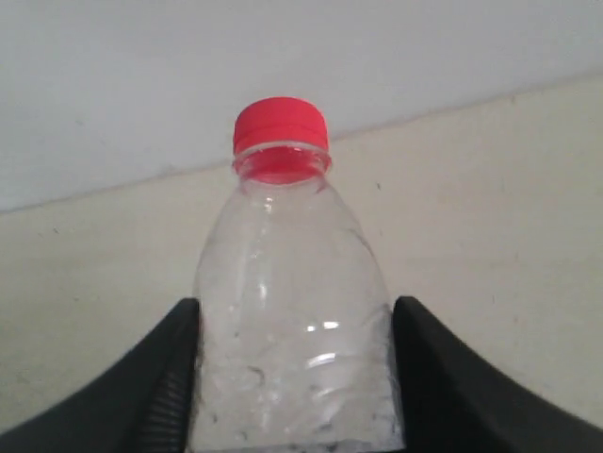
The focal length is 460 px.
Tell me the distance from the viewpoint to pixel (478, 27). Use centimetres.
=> I'd estimate 21 centimetres.
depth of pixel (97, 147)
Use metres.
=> Maybe 0.33 metres.
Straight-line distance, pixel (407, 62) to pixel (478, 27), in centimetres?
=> I get 4 centimetres.
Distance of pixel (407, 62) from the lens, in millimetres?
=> Approximately 232 millimetres.
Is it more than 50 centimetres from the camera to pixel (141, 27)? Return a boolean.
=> false
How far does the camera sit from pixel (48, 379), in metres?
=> 0.32 metres or so.
